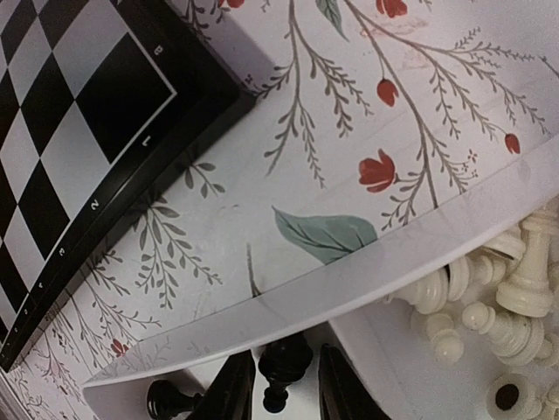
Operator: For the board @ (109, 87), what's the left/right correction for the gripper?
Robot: 57 mm to the left.
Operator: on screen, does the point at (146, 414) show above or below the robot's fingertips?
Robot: Below.
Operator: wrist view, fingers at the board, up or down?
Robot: Up.
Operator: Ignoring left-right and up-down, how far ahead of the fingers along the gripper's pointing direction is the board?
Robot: Approximately 28 mm.
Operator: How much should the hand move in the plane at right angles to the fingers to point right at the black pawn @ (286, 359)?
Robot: 0 mm to the right; 3 mm up.
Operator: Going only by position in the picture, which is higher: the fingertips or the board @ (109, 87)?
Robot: The board @ (109, 87).
